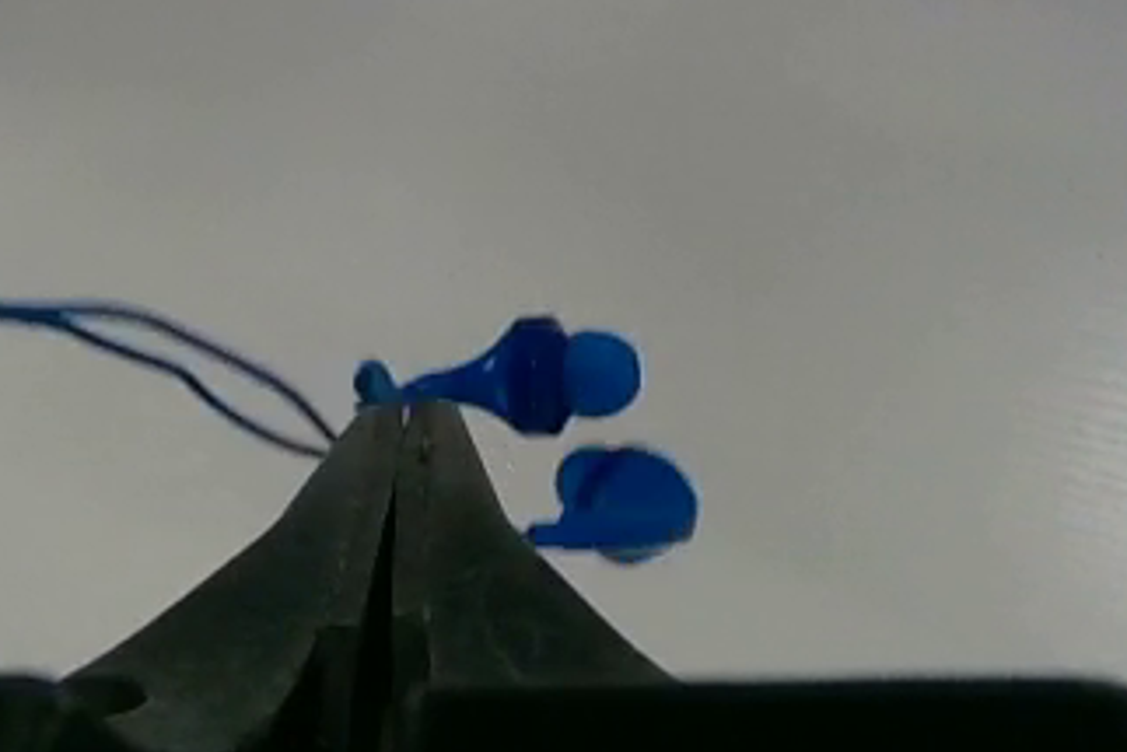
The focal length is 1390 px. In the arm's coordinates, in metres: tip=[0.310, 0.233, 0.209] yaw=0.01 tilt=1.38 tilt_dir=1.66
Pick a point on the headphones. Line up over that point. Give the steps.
Headphones: at (628, 501)
Spot straight below the gripper: (783, 706)
Error right in the image ≈ -0.031 m
Error up in the image ≈ 0.048 m
Image right, in the arm's axes = (cos(yaw), sin(yaw)) = (cos(0.01), sin(0.01)) = (1.000, 0.010)
Image up, in the arm's axes = (-sin(yaw), cos(yaw)) = (-0.010, 1.000)
Move = error right × image right + error up × image up = -0.031 × (1.000, 0.010) + 0.048 × (-0.010, 1.000) = (-0.031, 0.048) m
Target = tip + move = (0.310, 0.233) + (-0.031, 0.048) = (0.279, 0.281) m
Distance to move = √((-0.031)² + 0.048²) = 0.057 m
Already lined up (within 0.02 m)? 0.057 ≥ 0.02, so no
